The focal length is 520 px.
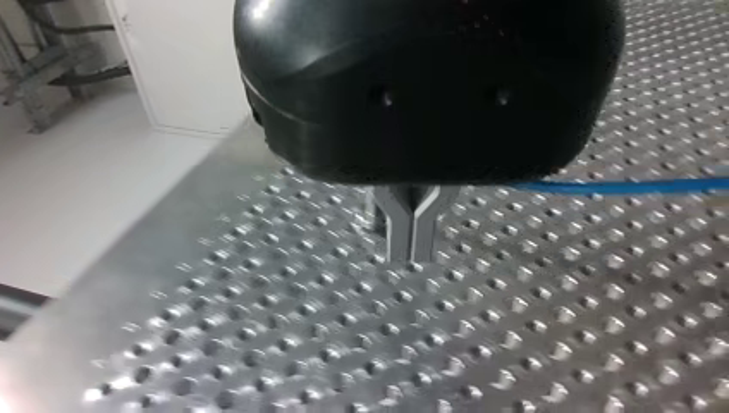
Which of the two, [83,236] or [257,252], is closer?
[257,252]

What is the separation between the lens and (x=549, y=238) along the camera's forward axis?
0.272 meters

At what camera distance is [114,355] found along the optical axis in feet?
0.744

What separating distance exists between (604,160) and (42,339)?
31.3cm

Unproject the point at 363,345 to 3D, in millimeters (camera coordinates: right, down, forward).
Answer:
(-3, 53, 225)

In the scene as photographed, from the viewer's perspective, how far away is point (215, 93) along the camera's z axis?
1587mm

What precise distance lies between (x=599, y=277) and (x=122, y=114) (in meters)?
1.947

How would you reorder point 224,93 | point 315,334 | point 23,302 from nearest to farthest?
point 315,334, point 23,302, point 224,93

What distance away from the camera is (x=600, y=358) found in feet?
0.701

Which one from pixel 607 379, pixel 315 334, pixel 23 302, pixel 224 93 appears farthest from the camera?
pixel 224 93

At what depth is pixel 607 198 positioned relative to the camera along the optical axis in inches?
11.41

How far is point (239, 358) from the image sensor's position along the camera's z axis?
0.223 metres

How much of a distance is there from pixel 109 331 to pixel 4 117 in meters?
2.132

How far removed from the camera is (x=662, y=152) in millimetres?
320

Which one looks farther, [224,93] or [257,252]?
[224,93]

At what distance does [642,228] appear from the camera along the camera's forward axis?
27.1 cm

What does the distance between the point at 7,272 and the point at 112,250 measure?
1.293 m

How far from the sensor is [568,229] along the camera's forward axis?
274 millimetres

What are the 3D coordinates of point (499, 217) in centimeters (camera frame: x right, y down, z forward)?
(7.0, -0.3, 28.4)

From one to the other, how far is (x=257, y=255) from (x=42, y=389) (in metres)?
0.107

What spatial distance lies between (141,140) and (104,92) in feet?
1.487

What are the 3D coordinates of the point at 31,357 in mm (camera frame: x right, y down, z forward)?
(-147, 59, 228)

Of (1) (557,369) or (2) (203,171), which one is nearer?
(1) (557,369)
